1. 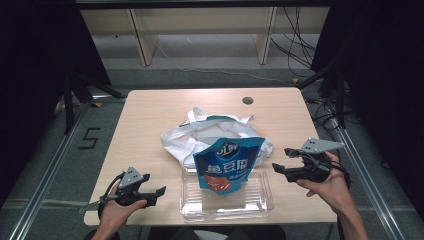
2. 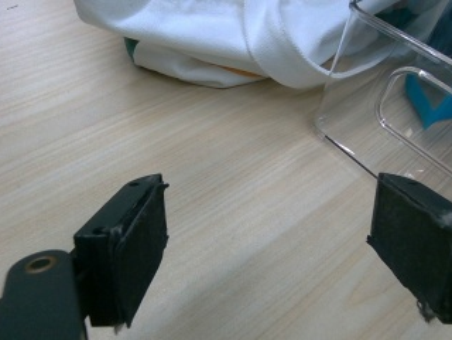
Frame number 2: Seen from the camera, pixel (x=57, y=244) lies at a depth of 149 mm.
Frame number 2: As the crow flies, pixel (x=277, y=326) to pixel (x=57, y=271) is 98 mm.
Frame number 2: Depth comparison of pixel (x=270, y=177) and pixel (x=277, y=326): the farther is pixel (x=270, y=177).
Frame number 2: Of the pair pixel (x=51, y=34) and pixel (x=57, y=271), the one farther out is pixel (x=51, y=34).
